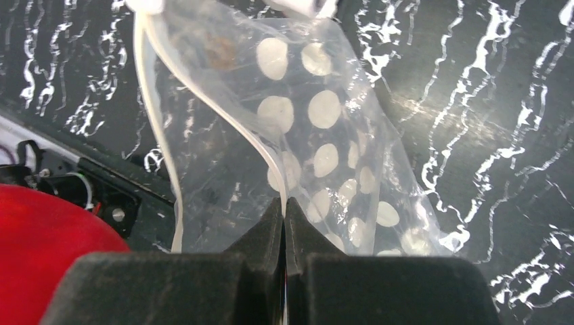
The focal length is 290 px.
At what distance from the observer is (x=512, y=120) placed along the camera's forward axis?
0.970 ft

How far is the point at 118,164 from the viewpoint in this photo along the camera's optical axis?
431mm

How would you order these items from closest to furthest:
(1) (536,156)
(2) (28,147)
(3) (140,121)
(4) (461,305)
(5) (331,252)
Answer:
(4) (461,305)
(5) (331,252)
(1) (536,156)
(3) (140,121)
(2) (28,147)

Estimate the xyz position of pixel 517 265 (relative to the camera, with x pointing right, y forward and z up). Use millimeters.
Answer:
(243, 307, -106)

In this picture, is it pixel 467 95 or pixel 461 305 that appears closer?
pixel 461 305

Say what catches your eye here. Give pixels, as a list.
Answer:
- zipper (154, 122)

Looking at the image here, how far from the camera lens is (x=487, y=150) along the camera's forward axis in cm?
30.4

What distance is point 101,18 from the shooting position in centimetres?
41.5

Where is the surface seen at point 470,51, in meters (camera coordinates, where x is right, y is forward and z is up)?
(0.189, 0.300, 0.118)

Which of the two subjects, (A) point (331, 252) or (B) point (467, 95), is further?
(B) point (467, 95)

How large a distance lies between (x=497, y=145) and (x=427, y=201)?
9.0 cm

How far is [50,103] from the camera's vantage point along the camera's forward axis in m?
0.455

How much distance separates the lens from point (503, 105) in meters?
0.297

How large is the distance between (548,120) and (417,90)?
0.127 m

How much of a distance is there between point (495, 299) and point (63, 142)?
62.2cm

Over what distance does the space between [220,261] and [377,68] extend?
0.332 metres

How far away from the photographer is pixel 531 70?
288 millimetres

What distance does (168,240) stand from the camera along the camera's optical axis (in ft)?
1.382
